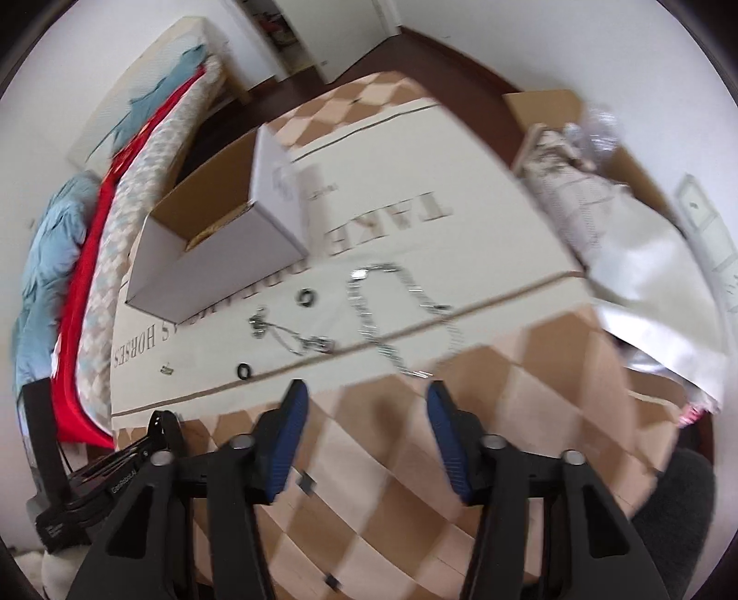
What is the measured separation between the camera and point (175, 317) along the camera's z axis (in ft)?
0.830

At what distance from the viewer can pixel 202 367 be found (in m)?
0.232

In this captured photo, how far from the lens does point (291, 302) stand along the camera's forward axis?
0.712ft

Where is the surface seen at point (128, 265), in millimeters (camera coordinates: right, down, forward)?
(-441, -91, 383)

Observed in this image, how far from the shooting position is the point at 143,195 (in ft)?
1.742

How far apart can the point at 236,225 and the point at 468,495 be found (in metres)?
0.192

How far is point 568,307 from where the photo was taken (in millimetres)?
147

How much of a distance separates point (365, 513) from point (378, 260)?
0.571 ft

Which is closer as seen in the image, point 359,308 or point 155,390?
point 359,308

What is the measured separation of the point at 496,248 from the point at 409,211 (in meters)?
0.072

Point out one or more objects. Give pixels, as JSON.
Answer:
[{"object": "cardboard box", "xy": [643, 182]}, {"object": "silver chain bracelet", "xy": [392, 319]}, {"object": "thin silver necklace", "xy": [290, 335]}]

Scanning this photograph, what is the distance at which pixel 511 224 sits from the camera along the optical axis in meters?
0.177

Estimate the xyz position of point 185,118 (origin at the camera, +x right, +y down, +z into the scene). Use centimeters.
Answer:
(-70.8, -76.0, 73.9)

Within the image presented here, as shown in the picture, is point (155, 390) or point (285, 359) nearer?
point (285, 359)

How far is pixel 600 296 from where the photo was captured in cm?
38.3

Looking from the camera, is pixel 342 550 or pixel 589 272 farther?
pixel 589 272

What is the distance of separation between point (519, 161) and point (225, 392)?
68.8 centimetres

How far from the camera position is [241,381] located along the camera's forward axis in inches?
8.31
